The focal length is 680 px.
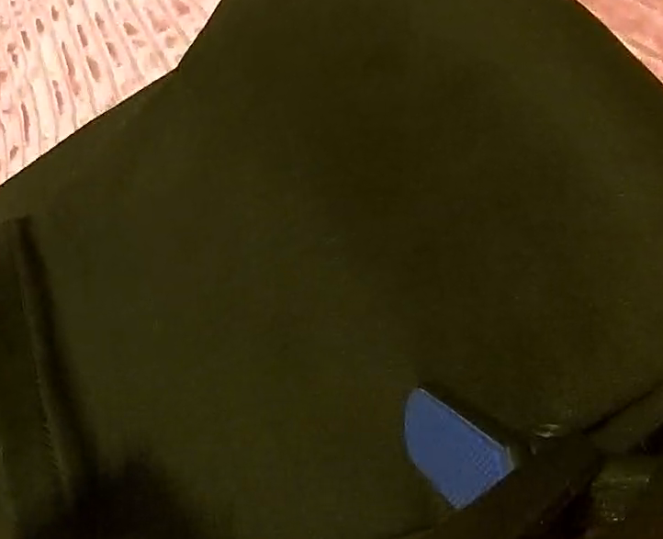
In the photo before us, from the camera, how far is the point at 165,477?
15.0 centimetres

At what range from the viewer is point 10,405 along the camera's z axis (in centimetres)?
18.7

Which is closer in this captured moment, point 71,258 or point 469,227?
point 469,227

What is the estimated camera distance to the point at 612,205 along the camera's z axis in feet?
0.405

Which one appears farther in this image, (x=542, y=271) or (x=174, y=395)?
(x=174, y=395)

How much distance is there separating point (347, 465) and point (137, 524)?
0.182ft

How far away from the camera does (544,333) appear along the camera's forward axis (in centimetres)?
11.8

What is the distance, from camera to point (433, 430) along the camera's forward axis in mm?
115

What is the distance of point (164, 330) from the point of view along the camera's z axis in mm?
171

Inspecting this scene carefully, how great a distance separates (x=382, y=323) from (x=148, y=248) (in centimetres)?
8.3

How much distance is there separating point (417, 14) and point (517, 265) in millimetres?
71

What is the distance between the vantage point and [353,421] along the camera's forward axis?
13.5 centimetres

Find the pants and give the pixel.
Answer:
[413,162]

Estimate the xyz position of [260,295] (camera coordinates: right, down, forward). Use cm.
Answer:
(-1.6, 0.6, 15.5)

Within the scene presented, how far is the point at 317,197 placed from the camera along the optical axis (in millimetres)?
161

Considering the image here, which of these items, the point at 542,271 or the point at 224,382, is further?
the point at 224,382

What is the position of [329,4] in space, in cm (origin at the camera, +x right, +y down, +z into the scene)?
(0.1, -7.1, 17.5)
